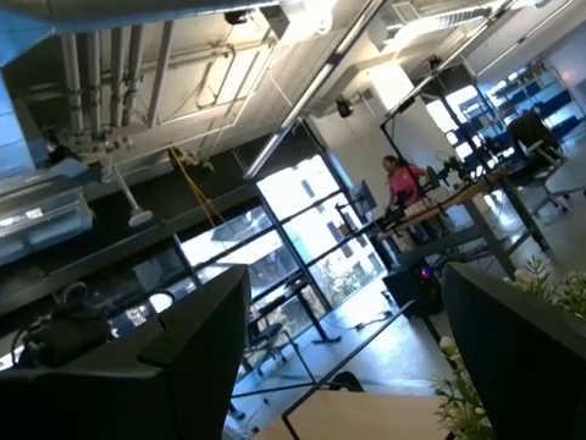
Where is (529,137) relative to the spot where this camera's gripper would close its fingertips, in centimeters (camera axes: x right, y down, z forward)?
(206.5, -74.5, 323.9)

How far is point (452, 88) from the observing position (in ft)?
15.108

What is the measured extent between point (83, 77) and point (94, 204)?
6.205 ft

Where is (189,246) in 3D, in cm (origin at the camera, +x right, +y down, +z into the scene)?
(-105.0, 26.9, 416.6)

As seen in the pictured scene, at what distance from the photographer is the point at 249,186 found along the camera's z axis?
14.403 ft

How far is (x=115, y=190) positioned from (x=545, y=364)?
14.458 ft

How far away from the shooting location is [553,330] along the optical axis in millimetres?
64

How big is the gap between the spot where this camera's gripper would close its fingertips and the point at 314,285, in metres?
4.226

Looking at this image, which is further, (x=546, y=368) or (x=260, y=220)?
(x=260, y=220)

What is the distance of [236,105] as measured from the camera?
12.179 feet

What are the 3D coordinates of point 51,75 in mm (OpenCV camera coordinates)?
(-1407, -848, 2407)

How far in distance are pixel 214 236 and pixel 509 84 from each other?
11.924ft

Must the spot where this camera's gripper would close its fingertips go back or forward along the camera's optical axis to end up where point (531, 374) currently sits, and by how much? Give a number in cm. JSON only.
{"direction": "back", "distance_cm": 4.1}

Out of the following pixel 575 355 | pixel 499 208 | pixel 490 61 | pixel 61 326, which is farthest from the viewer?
pixel 490 61

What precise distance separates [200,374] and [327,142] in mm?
4619

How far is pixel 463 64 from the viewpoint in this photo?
4626 mm

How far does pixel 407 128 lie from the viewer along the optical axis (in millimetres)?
4482

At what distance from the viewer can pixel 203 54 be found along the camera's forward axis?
2956mm

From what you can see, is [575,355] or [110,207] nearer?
[575,355]

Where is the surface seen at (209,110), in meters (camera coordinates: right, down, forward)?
(-0.734, -0.970, 3.579)

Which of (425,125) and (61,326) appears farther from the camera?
(425,125)

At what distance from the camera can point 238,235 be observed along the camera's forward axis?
14.002 feet

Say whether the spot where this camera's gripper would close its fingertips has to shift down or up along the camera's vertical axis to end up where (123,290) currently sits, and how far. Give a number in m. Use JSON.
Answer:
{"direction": "down", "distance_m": 0.655}

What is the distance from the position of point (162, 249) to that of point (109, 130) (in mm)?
1434

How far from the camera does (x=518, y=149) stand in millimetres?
3343

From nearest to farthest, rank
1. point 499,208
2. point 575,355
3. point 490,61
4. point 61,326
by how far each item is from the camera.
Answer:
point 575,355
point 61,326
point 499,208
point 490,61

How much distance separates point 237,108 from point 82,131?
53.65 inches
